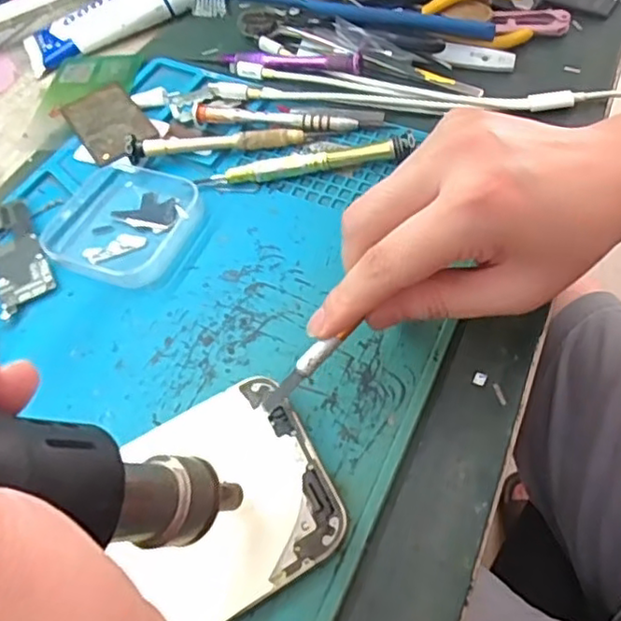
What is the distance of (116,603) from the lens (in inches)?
5.56

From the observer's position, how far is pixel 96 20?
42.2cm

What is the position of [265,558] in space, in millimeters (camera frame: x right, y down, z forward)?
(-13, 86, 244)

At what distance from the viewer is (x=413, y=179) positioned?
22.6cm

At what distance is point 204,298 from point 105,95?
160mm

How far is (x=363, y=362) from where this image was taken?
28.2 cm

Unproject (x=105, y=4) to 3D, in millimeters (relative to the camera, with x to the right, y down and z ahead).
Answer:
(-135, -208, 422)

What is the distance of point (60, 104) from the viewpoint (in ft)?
1.294

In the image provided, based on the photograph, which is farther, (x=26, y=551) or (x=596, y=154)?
(x=596, y=154)

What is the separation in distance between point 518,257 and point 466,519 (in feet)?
0.334

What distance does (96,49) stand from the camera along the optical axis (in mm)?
425

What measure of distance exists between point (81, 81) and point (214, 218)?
0.150m

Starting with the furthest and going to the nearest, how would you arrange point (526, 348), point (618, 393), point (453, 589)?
point (618, 393), point (526, 348), point (453, 589)

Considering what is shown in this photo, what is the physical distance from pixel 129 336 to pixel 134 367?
0.017m

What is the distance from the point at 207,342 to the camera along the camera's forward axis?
0.988ft

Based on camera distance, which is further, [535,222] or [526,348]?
[526,348]

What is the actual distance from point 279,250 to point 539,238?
0.471 ft

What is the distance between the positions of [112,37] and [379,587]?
37.0 cm

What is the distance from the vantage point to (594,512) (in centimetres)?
48.5

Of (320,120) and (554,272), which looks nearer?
(554,272)

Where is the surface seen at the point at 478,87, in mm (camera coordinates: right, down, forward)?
(105, -140, 359)

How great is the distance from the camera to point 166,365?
11.75 inches

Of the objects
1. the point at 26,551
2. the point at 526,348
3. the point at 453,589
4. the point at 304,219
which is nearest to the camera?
the point at 26,551
